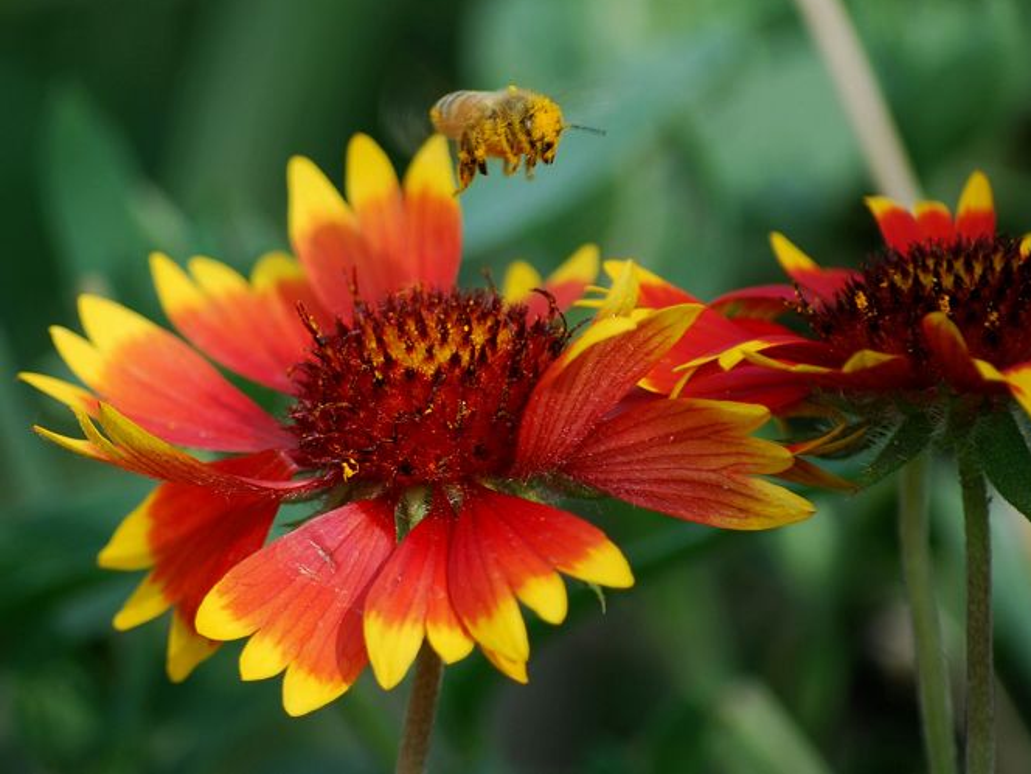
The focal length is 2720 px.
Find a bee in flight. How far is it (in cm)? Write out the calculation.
Location: (499, 129)
Endpoints: (432, 125), (593, 129)
Span in pixels = sqrt((593 - 432)^2 + (129 - 125)^2) = 161 px
True span ≈ 1.4 cm
Depth = focal length * true span / span in pixels = 2720 * 1.4 / 161 = 23.7 cm
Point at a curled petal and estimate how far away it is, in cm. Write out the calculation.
Location: (165, 457)
Endpoints: (38, 426), (320, 488)
Span in pixels = sqrt((320 - 38)^2 + (488 - 426)^2) = 289 px
True span ≈ 2.3 cm
Depth = focal length * true span / span in pixels = 2720 * 2.3 / 289 = 21.6 cm
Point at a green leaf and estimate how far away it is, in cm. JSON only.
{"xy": [1010, 463], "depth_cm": 22.0}
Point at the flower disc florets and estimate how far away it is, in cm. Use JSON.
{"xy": [960, 291], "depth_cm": 23.9}
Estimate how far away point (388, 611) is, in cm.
21.5
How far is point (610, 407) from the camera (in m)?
0.23
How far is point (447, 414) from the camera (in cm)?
23.9
